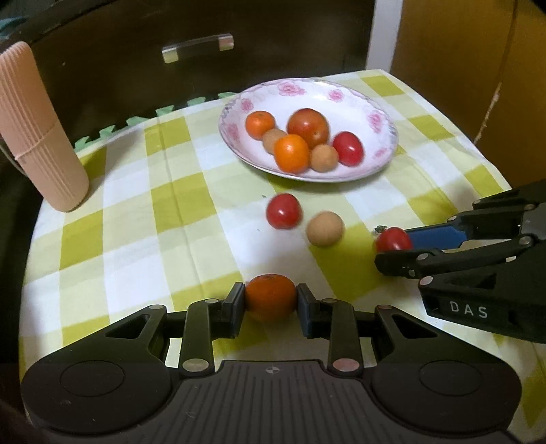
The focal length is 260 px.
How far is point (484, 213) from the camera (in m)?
0.122
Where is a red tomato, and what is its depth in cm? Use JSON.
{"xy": [283, 210], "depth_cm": 19.7}
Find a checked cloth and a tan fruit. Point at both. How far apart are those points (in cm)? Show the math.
Checked cloth: at (136, 212), depth ≈ 21.8 cm
Tan fruit: at (324, 228), depth ≈ 18.8 cm
Gap in the image plane ≈ 16.9 cm
Depth gap = 21.8 - 18.8 = 3.0 cm
Distance = √(gap in the image plane² + depth gap²) = √(16.9² + 3.0²) = 17.2 cm
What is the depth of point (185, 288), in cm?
18.0
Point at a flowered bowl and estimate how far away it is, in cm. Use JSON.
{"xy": [382, 150], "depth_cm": 22.8}
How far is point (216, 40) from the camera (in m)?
0.250
